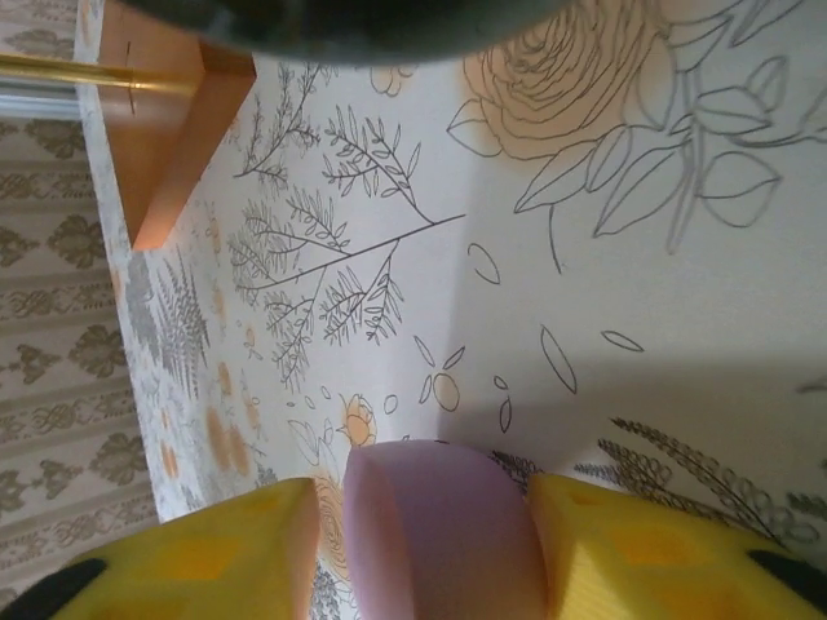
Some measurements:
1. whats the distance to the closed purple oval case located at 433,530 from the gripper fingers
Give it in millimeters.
7
